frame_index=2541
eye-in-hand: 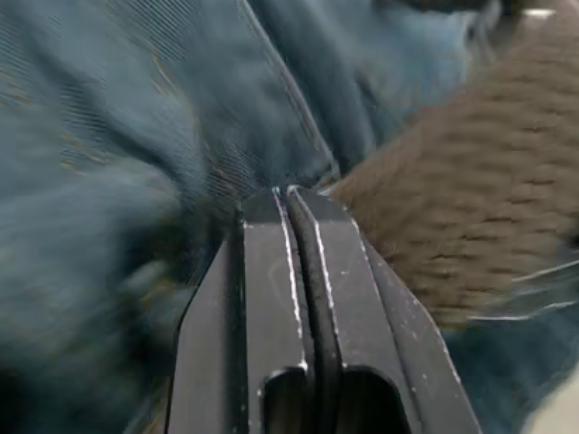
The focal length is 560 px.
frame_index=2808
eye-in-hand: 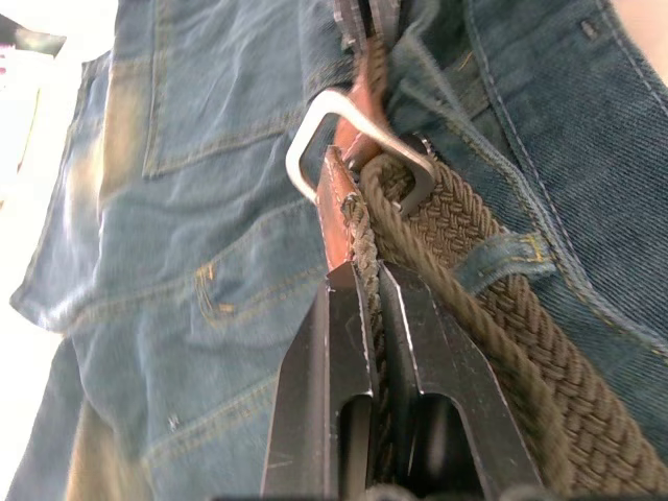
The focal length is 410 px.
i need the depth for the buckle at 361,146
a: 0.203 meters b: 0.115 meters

b

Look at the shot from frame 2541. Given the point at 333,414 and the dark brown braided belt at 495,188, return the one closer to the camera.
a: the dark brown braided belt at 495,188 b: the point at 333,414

b

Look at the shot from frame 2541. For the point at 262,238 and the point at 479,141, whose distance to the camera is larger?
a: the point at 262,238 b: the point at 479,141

b

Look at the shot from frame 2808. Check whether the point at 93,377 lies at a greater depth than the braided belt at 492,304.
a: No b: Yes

b

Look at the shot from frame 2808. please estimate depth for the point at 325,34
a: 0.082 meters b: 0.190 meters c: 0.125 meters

b

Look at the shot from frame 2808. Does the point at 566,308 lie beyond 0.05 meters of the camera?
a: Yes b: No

a

